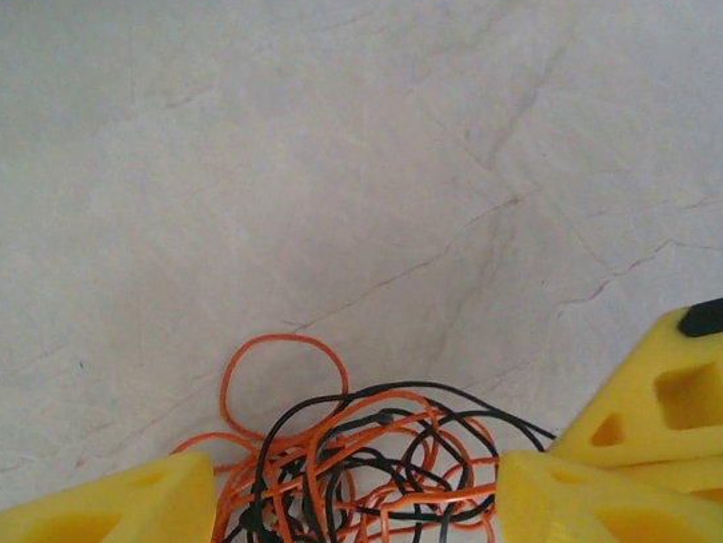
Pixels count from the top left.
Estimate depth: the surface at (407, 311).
Seen from the camera, the surface at (407, 311) lies at a depth of 0.185 meters.
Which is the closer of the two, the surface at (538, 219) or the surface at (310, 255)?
Of the two, the surface at (538, 219) and the surface at (310, 255), the one nearest the camera is the surface at (310, 255).
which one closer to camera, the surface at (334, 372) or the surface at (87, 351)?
When the surface at (334, 372) and the surface at (87, 351) are compared by distance to the camera, the closer is the surface at (87, 351).
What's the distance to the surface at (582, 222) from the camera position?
The z-distance from the camera to the surface at (582, 222) is 0.215 meters.
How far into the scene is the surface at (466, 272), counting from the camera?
The z-distance from the camera to the surface at (466, 272) is 0.194 meters.
